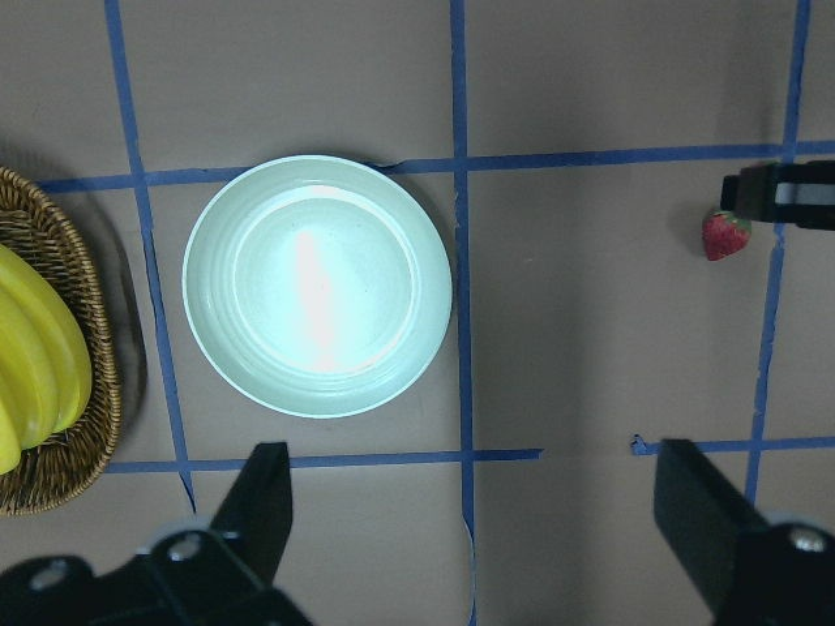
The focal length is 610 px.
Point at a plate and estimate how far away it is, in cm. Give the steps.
Pixel: (318, 284)
Edge pixels: (182, 286), (452, 286)
Size in pixels = 452 - 182 = 270 px
Physical size ≈ 19.8 cm
Depth = focal length * physical size / size in pixels = 610 * 19.8 / 270 = 44.7 cm
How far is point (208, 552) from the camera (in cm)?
9.9
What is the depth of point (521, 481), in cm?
51.8
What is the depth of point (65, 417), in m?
0.461
